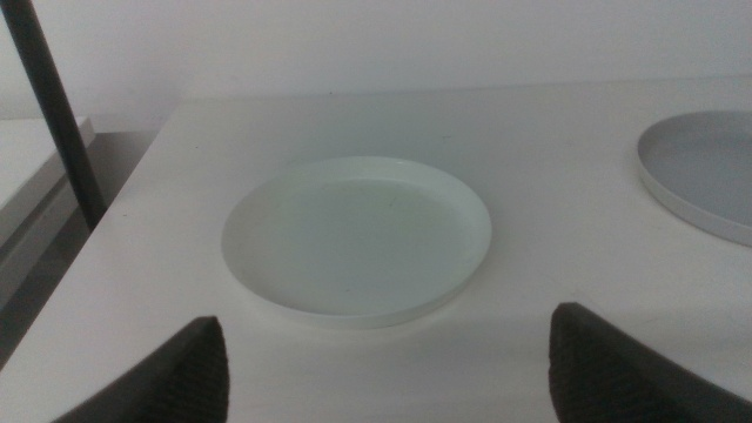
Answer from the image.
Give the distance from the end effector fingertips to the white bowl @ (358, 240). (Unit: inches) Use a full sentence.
The distance from the fingertips to the white bowl is 10.6 inches.
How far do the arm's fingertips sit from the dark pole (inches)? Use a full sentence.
The distance separating the dark pole from the fingertips is 14.3 inches.
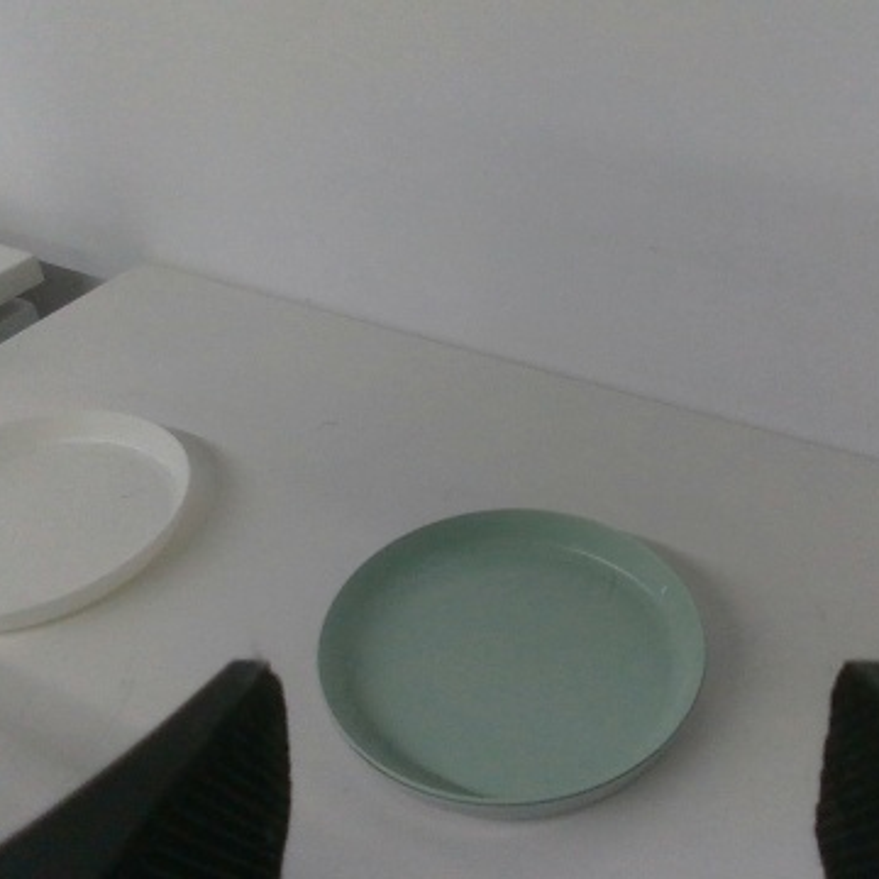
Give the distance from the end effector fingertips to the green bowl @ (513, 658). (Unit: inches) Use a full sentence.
The distance from the fingertips to the green bowl is 16.6 inches.
